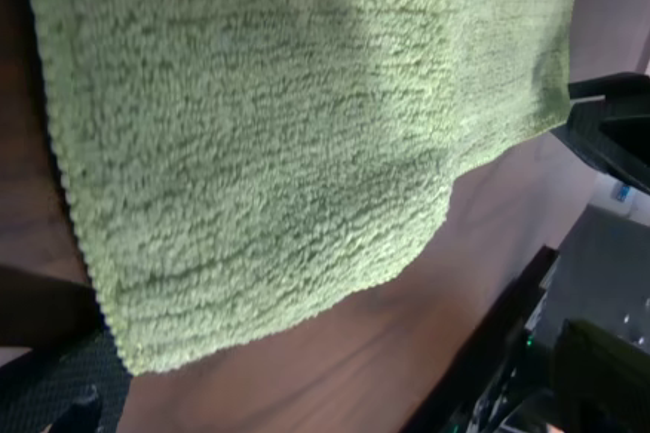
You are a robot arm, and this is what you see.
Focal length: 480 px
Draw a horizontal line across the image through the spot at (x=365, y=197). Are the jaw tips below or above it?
Below

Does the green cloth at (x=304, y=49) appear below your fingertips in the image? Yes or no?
No

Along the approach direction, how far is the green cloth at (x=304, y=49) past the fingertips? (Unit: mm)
About 35 mm

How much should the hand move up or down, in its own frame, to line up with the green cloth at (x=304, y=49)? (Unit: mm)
50 mm up

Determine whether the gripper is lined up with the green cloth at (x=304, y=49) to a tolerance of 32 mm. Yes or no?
No

